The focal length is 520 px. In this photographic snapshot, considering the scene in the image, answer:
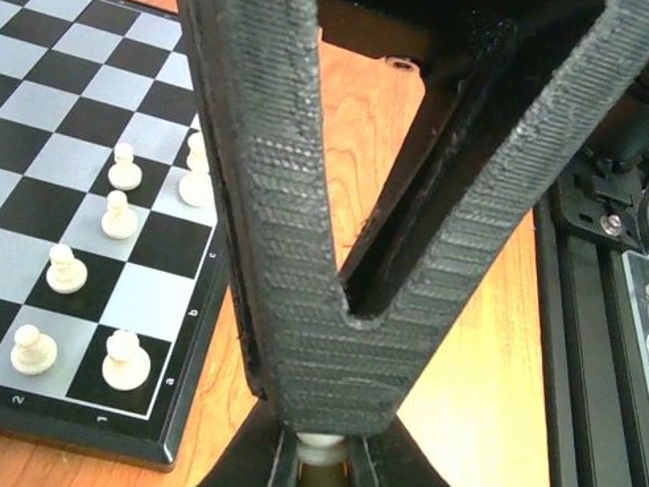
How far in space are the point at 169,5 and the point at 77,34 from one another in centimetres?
9.2

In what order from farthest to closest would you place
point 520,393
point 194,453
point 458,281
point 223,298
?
point 520,393
point 223,298
point 194,453
point 458,281

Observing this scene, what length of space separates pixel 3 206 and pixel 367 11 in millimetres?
221

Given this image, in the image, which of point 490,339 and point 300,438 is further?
point 490,339

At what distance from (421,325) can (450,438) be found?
0.672 feet

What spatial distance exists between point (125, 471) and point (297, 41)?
0.667 feet

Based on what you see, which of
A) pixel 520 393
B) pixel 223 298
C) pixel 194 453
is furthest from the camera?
pixel 520 393

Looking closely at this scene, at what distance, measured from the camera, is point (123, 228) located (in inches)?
9.42

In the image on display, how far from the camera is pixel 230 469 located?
2.46 inches

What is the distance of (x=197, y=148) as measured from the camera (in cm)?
27.2

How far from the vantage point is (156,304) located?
0.226 m

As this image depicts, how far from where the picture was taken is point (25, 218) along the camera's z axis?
23.3cm

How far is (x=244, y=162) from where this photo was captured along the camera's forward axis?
0.167 feet

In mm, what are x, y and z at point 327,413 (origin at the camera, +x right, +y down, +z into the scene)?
(0, 21, 66)

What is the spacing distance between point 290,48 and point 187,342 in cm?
19.1

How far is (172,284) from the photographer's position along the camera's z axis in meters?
0.234

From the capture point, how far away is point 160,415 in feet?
0.664

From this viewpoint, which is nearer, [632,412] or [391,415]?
[391,415]

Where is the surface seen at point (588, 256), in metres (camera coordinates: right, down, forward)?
(0.172, 0.008, 0.338)

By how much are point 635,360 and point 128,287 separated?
27.7 cm

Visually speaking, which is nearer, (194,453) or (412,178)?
(412,178)

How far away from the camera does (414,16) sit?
0.256 ft

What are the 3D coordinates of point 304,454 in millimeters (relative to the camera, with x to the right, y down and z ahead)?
(-3, 31, 77)
